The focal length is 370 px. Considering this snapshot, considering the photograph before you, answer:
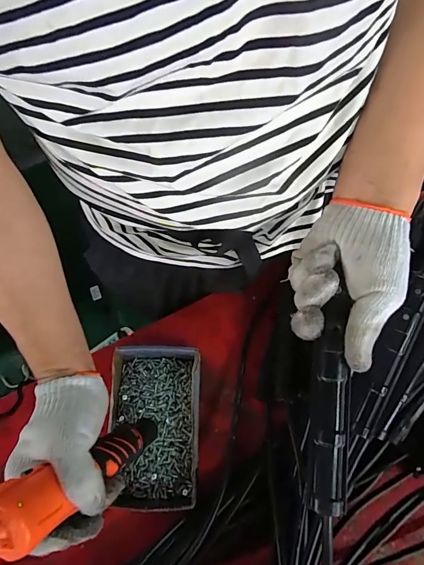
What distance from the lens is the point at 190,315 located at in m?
0.61

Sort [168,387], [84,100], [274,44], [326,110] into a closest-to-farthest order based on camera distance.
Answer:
[274,44], [84,100], [326,110], [168,387]

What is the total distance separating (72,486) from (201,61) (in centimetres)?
31.6

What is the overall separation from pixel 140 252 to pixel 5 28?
30.0cm

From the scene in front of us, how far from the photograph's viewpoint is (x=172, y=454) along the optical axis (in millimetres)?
504

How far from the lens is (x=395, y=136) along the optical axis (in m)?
0.31

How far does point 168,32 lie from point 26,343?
0.29m

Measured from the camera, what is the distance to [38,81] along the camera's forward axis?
0.698 feet

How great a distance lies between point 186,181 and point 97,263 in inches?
12.58

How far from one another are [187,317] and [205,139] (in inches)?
15.69

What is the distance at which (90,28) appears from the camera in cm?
18.0

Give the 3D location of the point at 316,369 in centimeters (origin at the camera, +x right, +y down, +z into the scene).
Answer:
(9.0, 7.5, 32.1)

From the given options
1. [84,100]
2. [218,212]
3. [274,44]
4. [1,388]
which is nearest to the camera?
[274,44]

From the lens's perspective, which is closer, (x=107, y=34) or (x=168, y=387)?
(x=107, y=34)

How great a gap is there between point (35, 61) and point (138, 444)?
0.36 meters

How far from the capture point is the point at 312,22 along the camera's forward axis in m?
0.20

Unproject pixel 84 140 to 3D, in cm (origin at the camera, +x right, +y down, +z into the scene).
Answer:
(-9.5, -10.6, 27.4)

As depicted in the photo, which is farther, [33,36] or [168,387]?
[168,387]

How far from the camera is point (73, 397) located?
0.34 meters

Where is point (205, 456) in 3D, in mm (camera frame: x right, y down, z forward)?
(-9, 241, 516)

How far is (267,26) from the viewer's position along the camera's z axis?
201 millimetres

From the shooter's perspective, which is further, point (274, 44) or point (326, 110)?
point (326, 110)

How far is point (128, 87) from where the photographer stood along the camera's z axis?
0.717ft
